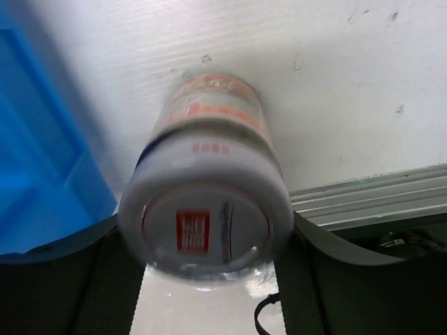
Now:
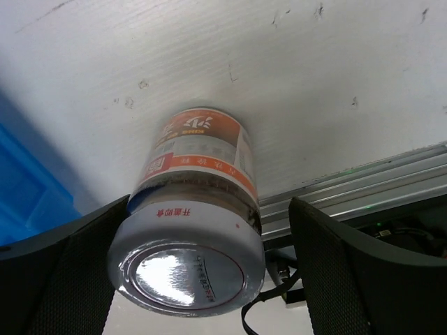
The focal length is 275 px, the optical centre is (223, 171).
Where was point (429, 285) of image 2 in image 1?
on the gripper
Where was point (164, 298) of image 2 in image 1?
moved
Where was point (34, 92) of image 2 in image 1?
[88, 47]
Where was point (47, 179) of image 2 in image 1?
[83, 140]
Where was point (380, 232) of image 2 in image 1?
[395, 241]
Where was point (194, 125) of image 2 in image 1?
moved
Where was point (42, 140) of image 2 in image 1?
[81, 100]
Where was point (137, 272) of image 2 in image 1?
moved
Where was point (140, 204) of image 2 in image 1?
on the gripper
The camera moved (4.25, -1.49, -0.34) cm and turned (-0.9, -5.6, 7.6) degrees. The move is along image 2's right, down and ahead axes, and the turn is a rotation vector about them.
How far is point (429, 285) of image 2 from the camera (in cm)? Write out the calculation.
In image 1: it moves with the camera, so can't triangulate
Depth by eye ≈ 4.9 cm
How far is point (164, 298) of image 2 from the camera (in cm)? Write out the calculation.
In image 1: it moved, so can't triangulate
Depth by eye ≈ 11.0 cm
